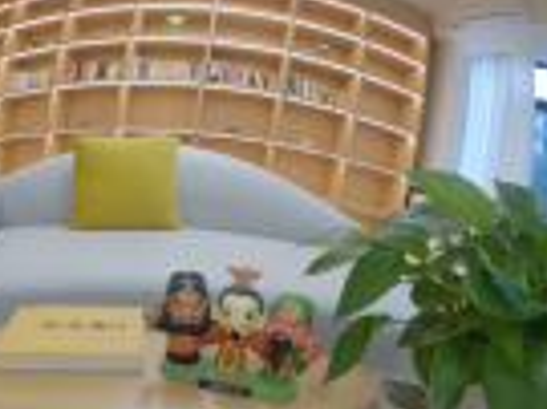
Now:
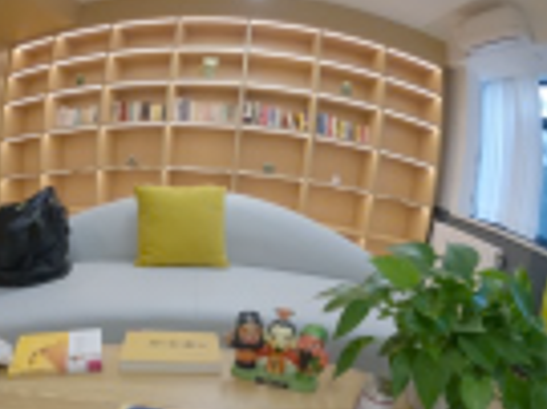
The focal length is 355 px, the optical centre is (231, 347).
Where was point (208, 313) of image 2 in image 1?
[146, 284]
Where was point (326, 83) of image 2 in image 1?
[300, 44]
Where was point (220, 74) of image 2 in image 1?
[185, 31]
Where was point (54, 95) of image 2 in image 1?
[8, 58]
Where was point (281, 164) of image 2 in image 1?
[246, 125]
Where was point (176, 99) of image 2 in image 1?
[135, 57]
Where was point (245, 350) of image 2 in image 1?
[181, 334]
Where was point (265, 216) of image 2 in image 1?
[225, 171]
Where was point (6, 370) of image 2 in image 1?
out of view
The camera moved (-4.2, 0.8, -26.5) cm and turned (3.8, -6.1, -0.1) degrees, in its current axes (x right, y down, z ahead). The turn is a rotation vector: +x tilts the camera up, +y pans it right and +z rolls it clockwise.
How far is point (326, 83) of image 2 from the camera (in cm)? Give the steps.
Same point in image 1: (300, 44)
Lens distortion: too large to triangulate
Estimated depth ≈ 225.2 cm
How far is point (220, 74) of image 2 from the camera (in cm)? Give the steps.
Same point in image 1: (185, 31)
Lens distortion: too large to triangulate
Estimated depth ≈ 224.6 cm
